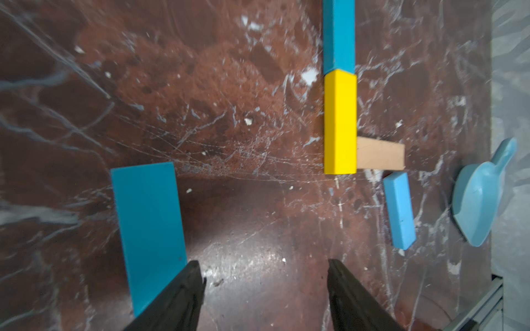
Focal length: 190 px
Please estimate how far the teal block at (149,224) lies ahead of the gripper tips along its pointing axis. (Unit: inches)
0.6 in
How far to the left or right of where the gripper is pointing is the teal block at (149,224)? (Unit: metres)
left: 0.063 m
